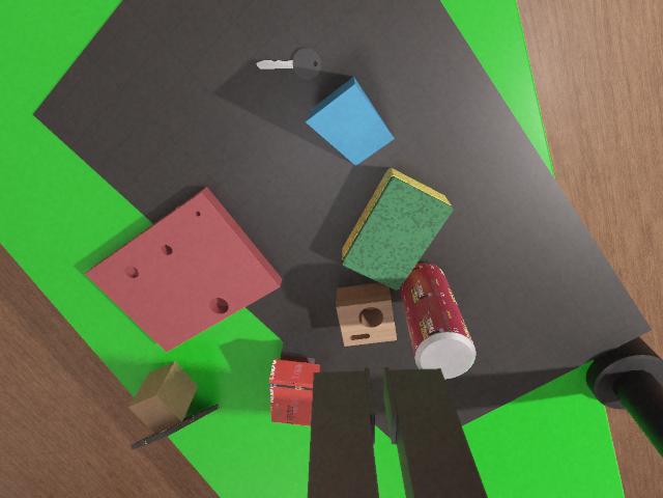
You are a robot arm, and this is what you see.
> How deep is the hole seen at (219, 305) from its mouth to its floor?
Approximately 0.016 m
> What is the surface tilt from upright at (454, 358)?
Approximately 90°
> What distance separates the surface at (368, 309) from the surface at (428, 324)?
Approximately 0.133 m
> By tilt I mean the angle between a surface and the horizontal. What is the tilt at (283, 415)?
Approximately 20°
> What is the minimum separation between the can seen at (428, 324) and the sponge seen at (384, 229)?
Approximately 0.006 m
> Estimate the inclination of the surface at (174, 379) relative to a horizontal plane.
Approximately 90°
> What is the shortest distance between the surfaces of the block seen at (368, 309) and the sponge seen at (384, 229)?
Approximately 0.011 m
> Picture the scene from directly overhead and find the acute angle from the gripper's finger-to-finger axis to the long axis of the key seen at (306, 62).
Approximately 10°
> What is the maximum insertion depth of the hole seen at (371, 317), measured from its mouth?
Approximately 0.035 m
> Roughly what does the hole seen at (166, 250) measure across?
Approximately 0.012 m
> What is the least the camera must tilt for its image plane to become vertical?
Approximately 64°
